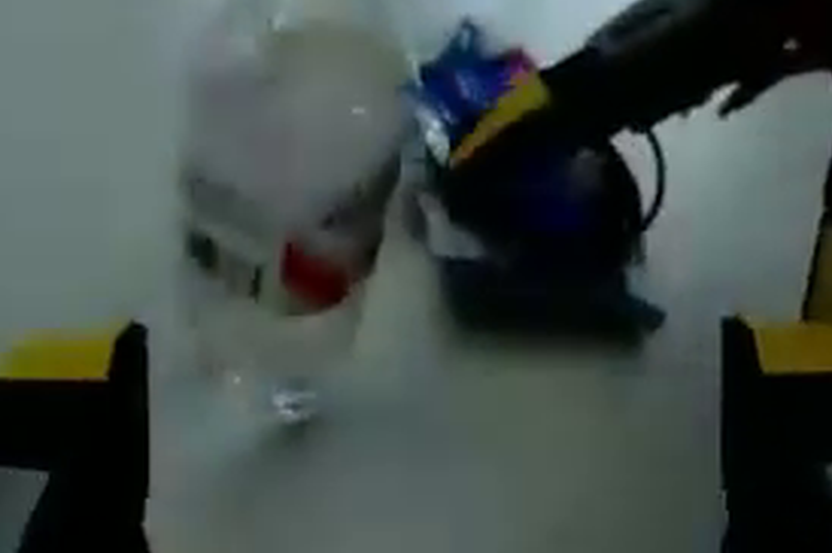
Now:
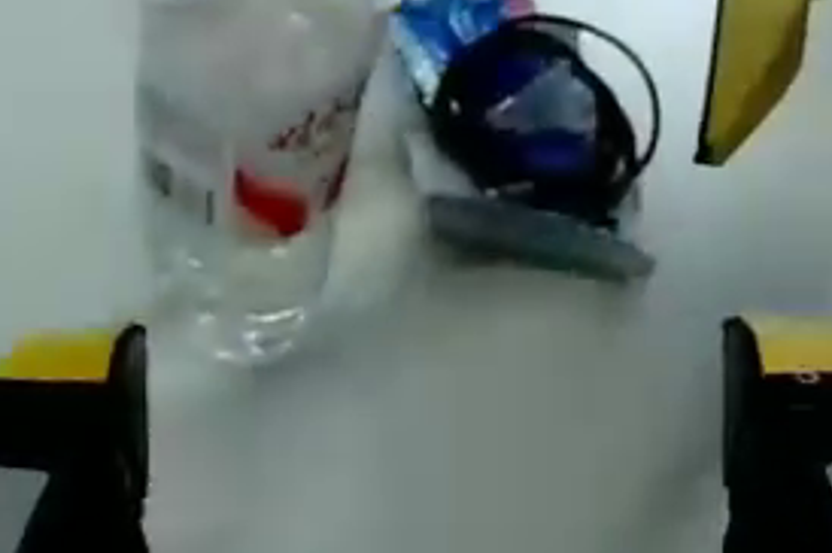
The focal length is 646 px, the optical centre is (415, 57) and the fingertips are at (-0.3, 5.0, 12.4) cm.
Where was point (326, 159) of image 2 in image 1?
[359, 231]
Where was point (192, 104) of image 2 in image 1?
[240, 181]
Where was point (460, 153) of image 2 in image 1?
[471, 214]
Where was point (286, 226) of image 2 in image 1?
[326, 298]
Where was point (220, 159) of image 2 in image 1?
[269, 236]
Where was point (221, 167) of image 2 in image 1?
[270, 244]
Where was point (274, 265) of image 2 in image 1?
[307, 331]
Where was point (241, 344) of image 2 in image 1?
[271, 406]
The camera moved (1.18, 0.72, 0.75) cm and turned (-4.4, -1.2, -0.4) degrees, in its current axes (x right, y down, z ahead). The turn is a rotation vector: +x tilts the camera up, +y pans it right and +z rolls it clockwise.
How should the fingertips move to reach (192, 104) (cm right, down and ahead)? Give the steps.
Same point in image 1: (240, 181)
Lens distortion: small
Without the rotation = (240, 181) rotated by (4.4, 1.2, 0.4) degrees = (256, 129)
Shift in x = 256 - 192 = 64 px
Pixels from centre = 256 - 415 = -159 px
Depth = (focal length · move right - pixels from centre · move ahead) / shift = (646 · 1.18 - (-159) · 0.75) / 64 = (762.28 - (-119.25)) / 64 = 881.53 / 64 = 13.8 cm
Right of the camera ≈ -5.0 cm
Down from the camera ≈ 1.1 cm
Offset = (right, down, depth) - fingertips = (-5.0, 1.1, 13.8) - (-0.3, 5.0, 12.4) = (-4.7, -3.9, 1.4) cm
Between the fingers? no
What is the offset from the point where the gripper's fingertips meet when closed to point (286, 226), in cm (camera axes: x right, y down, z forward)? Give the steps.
Same point in image 1: (326, 298)
Lens distortion: small
Without the rotation = (326, 298) rotated by (4.4, 1.2, 0.4) degrees = (340, 242)
Shift in x = 340 - 286 = 54 px
Pixels from centre = 340 - 415 = -75 px
Depth = (focal length · move right - pixels from centre · move ahead) / shift = (646 · 1.18 - (-75) · 0.75) / 54 = (762.28 - (-56.25)) / 54 = 818.53 / 54 = 15.2 cm
Right of the camera ≈ -3.1 cm
Down from the camera ≈ 4.1 cm
Offset = (right, down, depth) - fingertips = (-3.1, 4.1, 15.2) - (-0.3, 5.0, 12.4) = (-2.8, -0.9, 2.8) cm
Between the fingers? no
